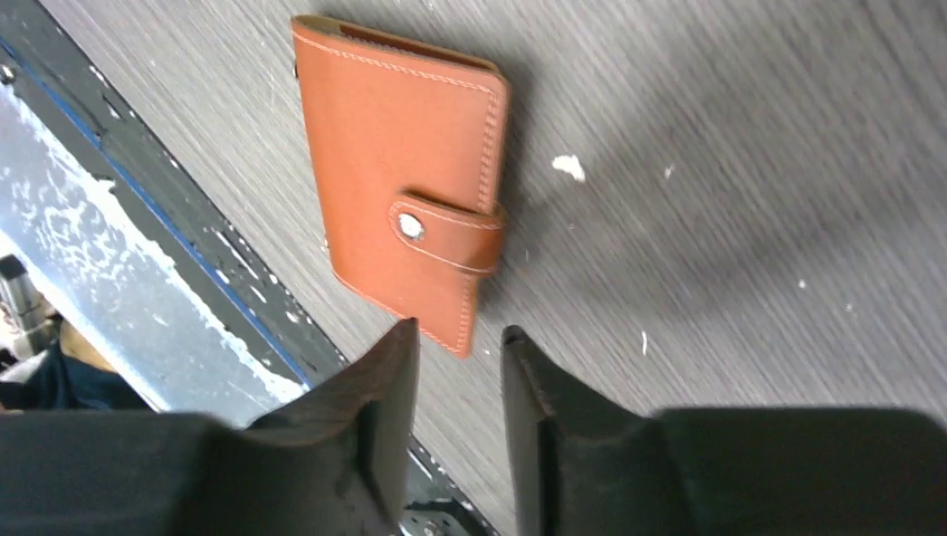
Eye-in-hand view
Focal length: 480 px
> left or right of the jaws: the small brown leather card holder near (405,101)
Reply in plain English.
Left, I think.
> Along the gripper's forward direction, how far do the fingertips have left to the small brown leather card holder near (405,101)? Reply in plain English.
It's 1.7 in.
